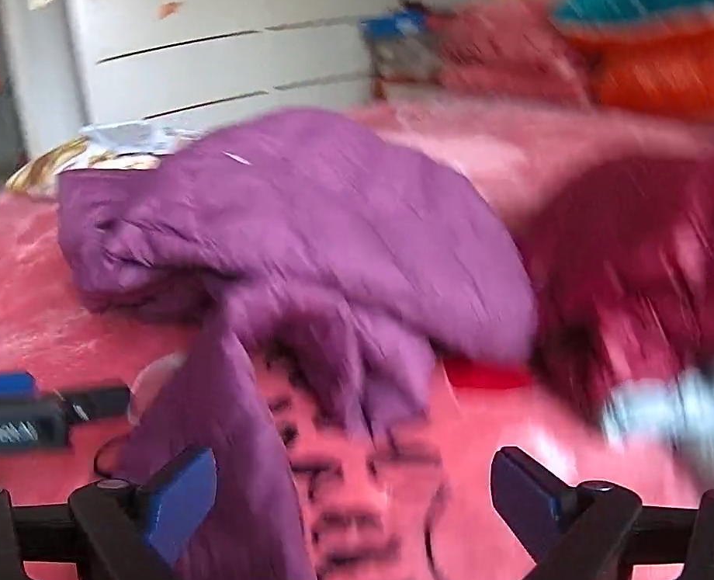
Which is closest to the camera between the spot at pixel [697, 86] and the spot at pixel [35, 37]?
The spot at pixel [697, 86]
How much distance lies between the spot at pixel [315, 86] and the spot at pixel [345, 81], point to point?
About 0.16 metres
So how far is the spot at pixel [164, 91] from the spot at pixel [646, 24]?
About 1.79 metres
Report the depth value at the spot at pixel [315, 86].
About 2.51 metres
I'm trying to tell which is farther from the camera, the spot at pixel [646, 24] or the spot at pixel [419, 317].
The spot at pixel [646, 24]
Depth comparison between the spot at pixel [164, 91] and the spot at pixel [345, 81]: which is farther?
The spot at pixel [345, 81]
